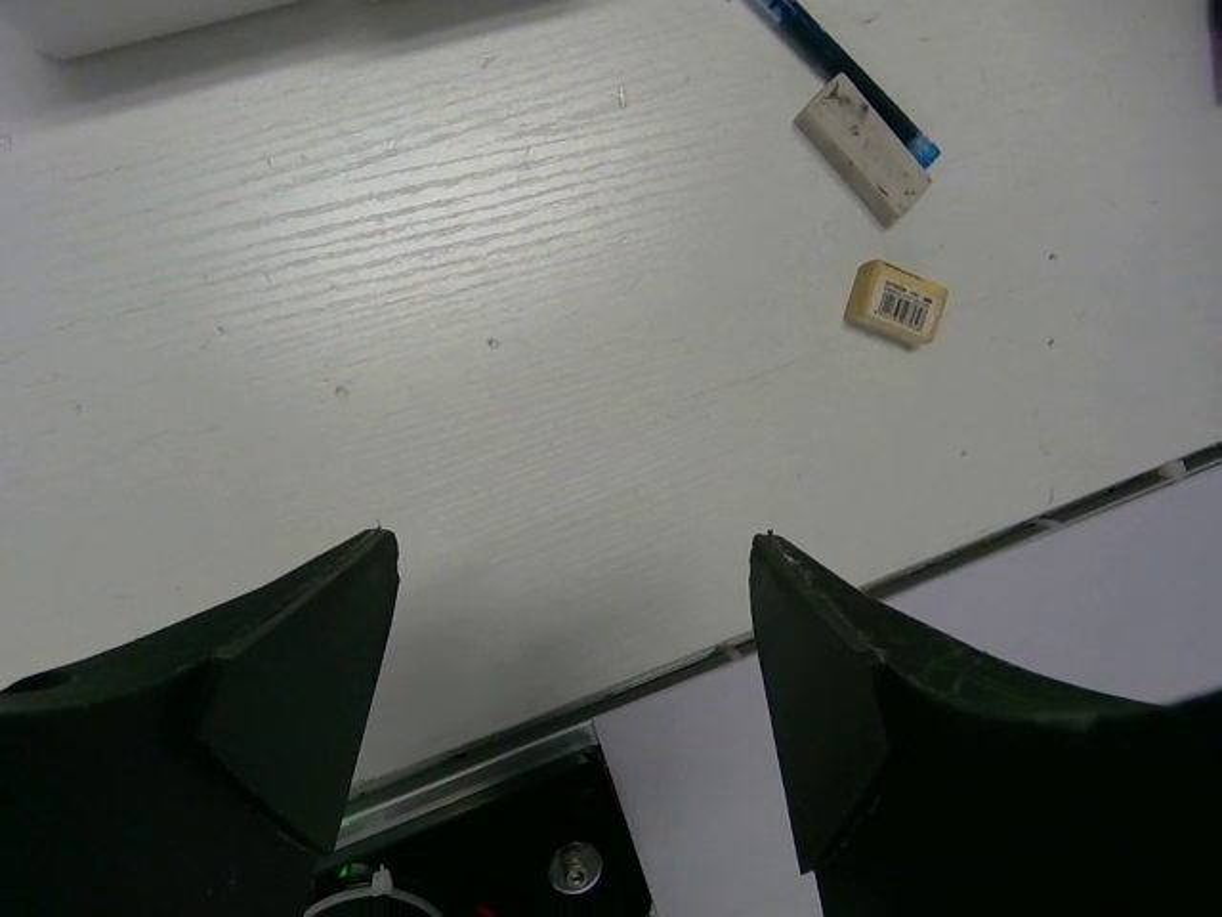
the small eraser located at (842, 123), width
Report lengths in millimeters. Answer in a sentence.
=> A gripper closing on the small eraser located at (842, 123) needs an opening of about 23 millimeters.
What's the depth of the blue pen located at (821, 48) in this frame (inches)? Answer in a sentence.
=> In this image, the depth of the blue pen located at (821, 48) is roughly 10.7 inches.
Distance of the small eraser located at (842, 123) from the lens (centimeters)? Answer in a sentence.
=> Along the camera's viewing axis, the small eraser located at (842, 123) is 27.1 centimeters out.
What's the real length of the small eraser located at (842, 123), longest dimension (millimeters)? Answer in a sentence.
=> Taking its longest dimension, the small eraser located at (842, 123) measures about 54 millimeters.
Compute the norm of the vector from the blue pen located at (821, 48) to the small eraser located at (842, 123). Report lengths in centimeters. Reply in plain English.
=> Straight-line distance, the blue pen located at (821, 48) to the small eraser located at (842, 123): 2.9 centimeters.
